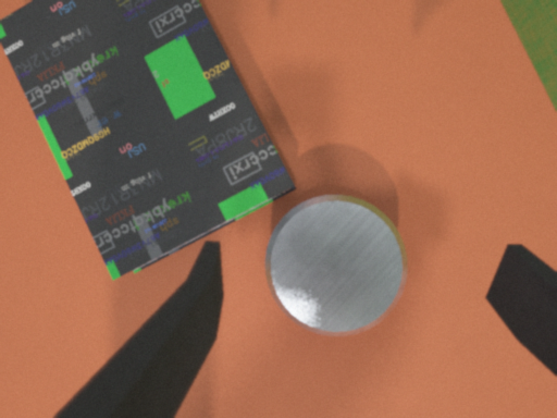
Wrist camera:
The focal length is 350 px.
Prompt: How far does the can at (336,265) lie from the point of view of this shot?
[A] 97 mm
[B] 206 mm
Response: B

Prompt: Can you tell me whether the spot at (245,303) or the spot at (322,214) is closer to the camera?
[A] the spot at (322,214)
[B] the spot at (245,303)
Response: A

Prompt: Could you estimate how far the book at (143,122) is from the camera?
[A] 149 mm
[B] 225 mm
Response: B

